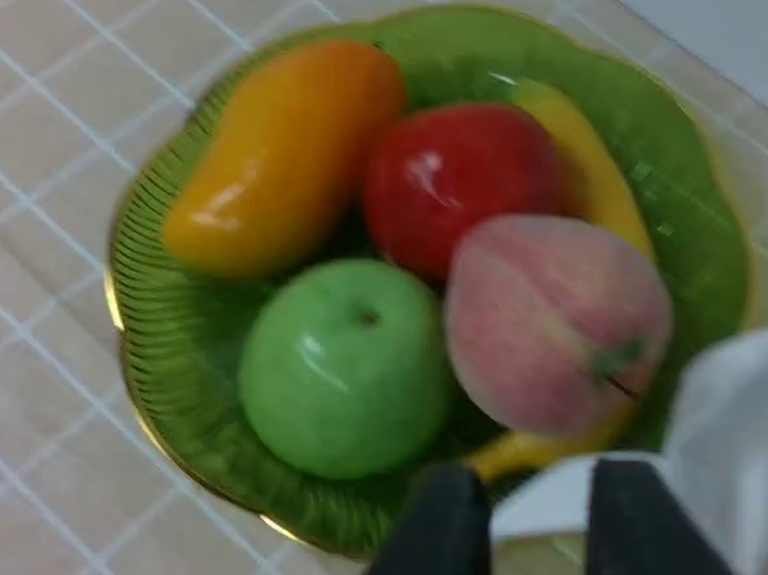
<question>Give your best guess for how wide the fruit near [270, 189] is. Write numbers in words.</question>
<answer>six centimetres</answer>
<question>What's the real length of the fruit near [270, 189], longest dimension? Write numbers in words.</question>
<answer>eleven centimetres</answer>
